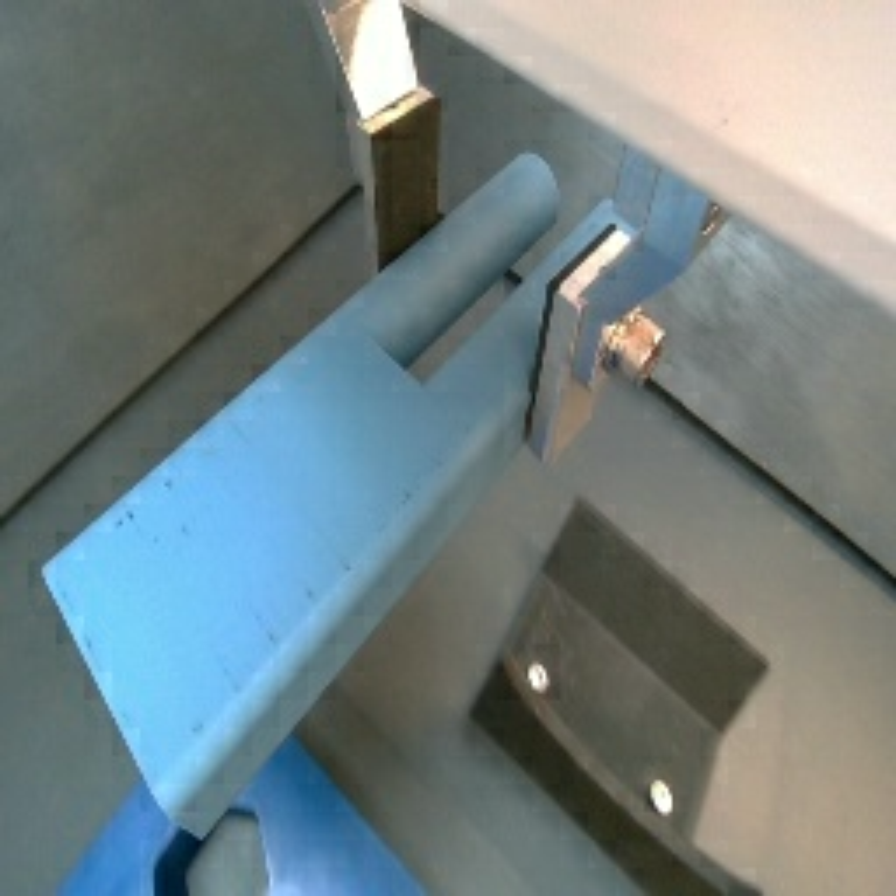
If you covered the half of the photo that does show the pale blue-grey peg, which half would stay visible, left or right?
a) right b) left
a

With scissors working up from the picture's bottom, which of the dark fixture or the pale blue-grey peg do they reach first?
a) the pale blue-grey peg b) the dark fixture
b

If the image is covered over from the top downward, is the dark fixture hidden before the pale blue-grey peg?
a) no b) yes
a

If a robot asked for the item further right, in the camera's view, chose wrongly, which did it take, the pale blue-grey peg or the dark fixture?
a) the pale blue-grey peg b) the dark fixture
a

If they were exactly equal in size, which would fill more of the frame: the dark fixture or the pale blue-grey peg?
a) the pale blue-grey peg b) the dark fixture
a

